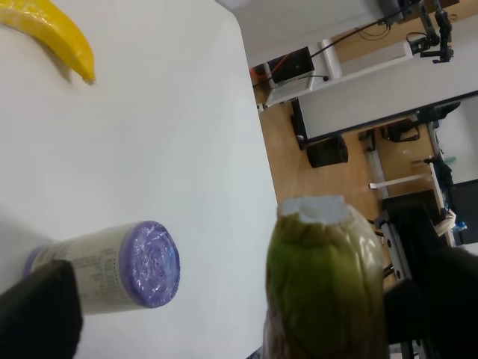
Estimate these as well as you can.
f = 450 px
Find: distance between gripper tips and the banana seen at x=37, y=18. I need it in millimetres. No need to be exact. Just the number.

406

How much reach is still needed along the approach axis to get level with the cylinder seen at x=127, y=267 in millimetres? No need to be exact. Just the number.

171

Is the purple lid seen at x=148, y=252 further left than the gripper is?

yes

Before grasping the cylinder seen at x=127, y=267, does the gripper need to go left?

yes

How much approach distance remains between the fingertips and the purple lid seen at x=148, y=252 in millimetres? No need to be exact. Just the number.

188

